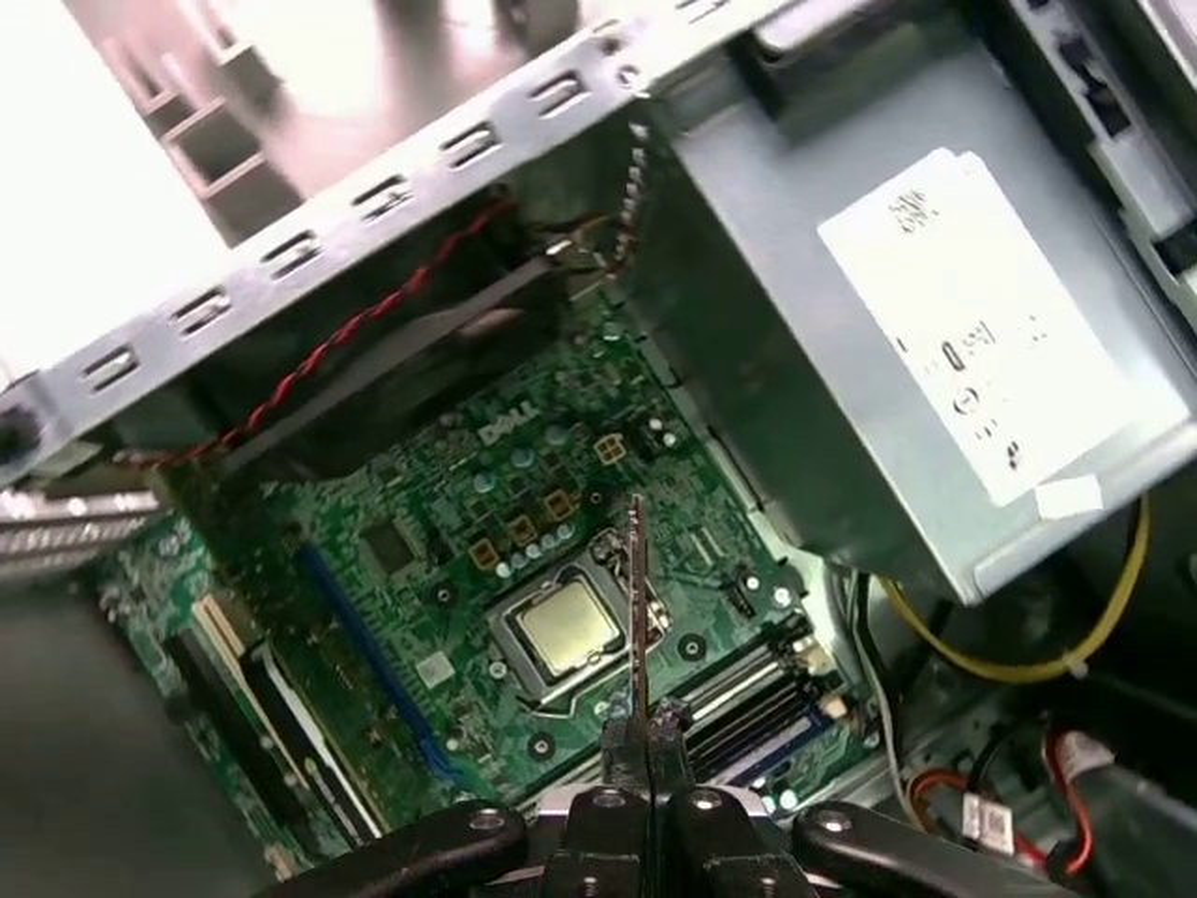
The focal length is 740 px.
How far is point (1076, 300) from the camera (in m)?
0.175
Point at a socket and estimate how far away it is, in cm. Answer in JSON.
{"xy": [560, 627], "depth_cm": 30.4}
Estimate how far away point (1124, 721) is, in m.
0.270
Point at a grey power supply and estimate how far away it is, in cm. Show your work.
Pixel: (896, 318)
Edge pixels: (772, 115), (1059, 546)
Apparent span = √((1059 − 772)² + (546 − 115)²) = 518 px
Actual span ≈ 12.2 cm
Distance from the camera = focal length × actual span ÷ apparent span = 740 × 12.2 ÷ 518 = 17.4 cm
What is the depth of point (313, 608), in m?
0.277
